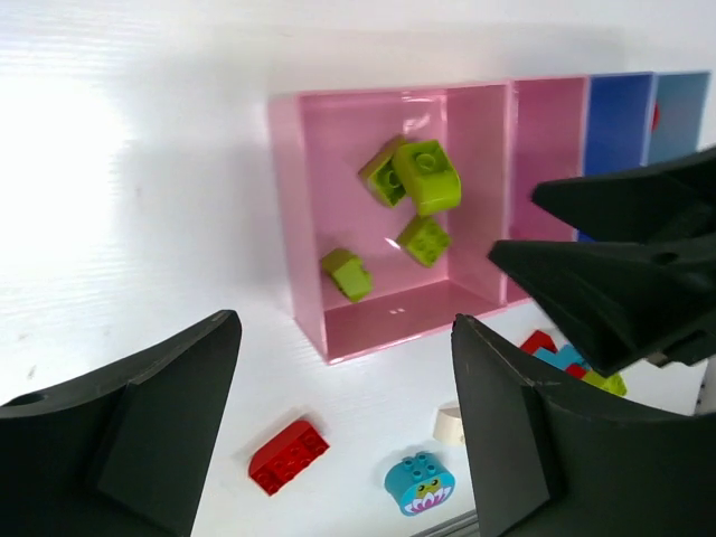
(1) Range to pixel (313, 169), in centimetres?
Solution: 31.9 centimetres
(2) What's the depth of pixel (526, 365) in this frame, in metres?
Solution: 0.095 metres
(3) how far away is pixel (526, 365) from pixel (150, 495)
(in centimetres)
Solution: 8.3 centimetres
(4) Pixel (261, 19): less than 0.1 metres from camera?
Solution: no
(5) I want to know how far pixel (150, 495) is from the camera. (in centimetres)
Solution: 8.9 centimetres
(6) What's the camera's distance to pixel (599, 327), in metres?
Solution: 0.207 metres
